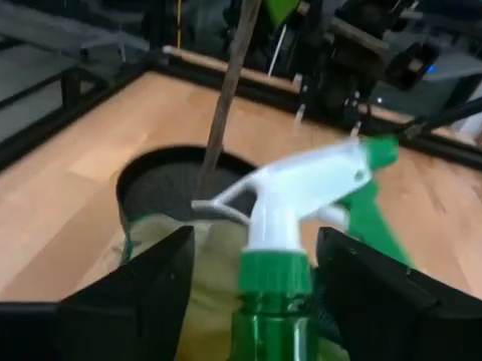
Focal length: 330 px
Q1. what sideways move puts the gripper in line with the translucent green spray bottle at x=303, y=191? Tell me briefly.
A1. 2.4 centimeters right to line up with the translucent green spray bottle at x=303, y=191.

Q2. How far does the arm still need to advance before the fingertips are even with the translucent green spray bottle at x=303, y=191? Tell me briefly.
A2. The translucent green spray bottle at x=303, y=191 is 3.4 centimeters ahead.

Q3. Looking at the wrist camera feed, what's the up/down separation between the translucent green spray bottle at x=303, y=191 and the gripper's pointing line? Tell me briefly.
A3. Moving 0.5 centimeters up aligns it.

